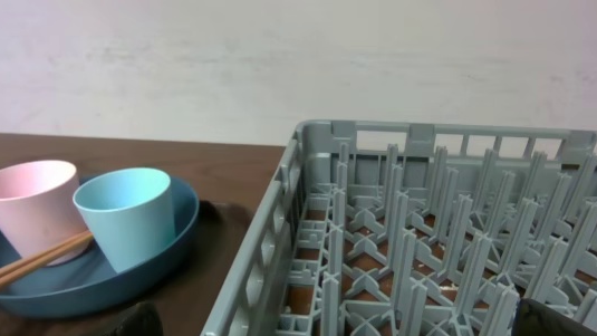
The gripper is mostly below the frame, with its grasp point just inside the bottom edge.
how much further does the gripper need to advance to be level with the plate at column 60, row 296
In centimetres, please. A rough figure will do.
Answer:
Approximately 14 cm.
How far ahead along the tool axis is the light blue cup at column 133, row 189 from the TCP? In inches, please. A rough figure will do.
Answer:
9 in from the fingertips.
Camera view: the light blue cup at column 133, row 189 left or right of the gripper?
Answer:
Hmm, left.
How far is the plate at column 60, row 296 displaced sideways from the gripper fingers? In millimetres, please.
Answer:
200 mm left, more or less.
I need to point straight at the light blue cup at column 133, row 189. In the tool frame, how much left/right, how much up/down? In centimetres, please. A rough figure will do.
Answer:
Move 18 cm left and 6 cm down.
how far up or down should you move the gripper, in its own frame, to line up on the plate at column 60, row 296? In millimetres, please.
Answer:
Move the gripper 105 mm down.
